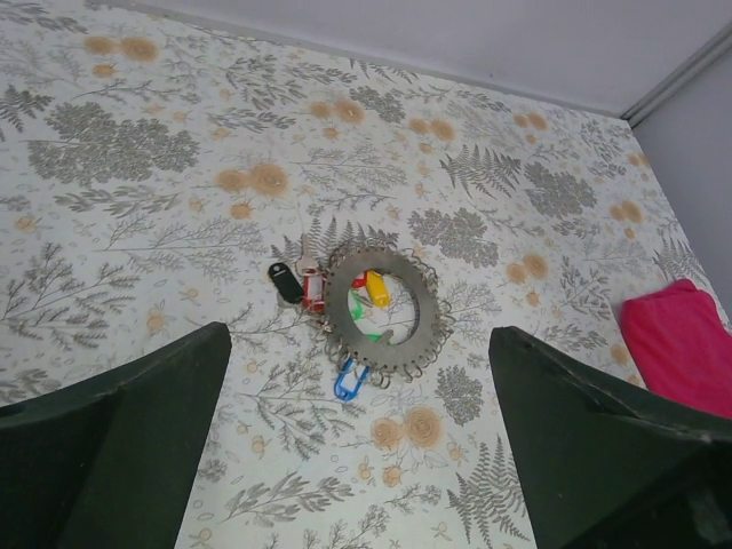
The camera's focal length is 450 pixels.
To center on the yellow-headed key, the arm must translate right.
Projected onto the approach axis, the distance from the fingertips to the yellow-headed key comes to 221 millimetres.
